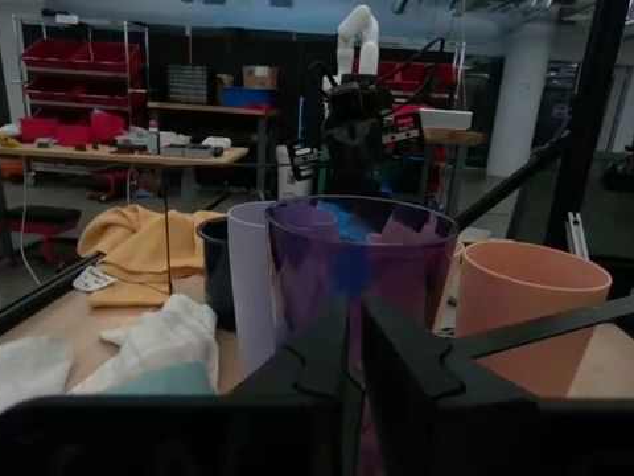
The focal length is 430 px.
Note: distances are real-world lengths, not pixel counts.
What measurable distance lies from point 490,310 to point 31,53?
6.073 meters

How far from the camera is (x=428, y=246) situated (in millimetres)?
184

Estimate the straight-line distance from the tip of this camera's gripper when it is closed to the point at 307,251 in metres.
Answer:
0.077

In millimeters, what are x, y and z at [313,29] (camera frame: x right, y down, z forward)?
(-40, -2485, 5118)

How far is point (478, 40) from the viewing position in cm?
530.7

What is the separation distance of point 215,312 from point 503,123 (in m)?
5.816

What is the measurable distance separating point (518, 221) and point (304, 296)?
5.417 ft

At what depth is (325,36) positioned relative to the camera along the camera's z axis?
16.302 ft

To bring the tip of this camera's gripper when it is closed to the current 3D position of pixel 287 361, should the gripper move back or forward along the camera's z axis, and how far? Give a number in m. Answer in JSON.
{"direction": "back", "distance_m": 0.040}

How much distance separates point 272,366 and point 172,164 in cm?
233.8

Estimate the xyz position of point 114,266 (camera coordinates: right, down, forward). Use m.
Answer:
(-0.287, 0.040, 0.606)

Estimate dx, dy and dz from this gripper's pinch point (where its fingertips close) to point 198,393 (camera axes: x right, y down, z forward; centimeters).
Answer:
(-9.5, 9.0, 19.3)

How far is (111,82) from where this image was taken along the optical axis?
4.894 m

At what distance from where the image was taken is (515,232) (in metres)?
1.641

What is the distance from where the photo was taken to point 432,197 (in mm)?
3578

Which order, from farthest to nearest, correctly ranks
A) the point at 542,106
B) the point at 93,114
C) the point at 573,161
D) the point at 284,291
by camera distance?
the point at 542,106 → the point at 93,114 → the point at 573,161 → the point at 284,291

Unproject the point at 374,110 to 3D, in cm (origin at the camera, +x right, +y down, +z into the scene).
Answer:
(8.1, -18.0, 60.7)

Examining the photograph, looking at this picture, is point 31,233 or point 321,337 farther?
point 31,233

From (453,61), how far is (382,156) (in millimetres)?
4754

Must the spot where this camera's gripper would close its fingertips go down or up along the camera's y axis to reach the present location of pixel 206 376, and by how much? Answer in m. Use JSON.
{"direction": "down", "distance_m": 0.085}

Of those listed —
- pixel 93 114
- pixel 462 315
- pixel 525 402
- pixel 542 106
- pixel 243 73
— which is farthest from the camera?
pixel 542 106

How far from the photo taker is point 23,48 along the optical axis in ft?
16.306

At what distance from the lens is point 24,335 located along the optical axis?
0.461 meters

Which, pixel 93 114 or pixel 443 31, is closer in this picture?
pixel 93 114

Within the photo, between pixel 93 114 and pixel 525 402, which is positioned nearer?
pixel 525 402

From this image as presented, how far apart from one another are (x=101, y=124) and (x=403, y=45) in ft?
11.845

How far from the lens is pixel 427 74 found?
404.5 cm
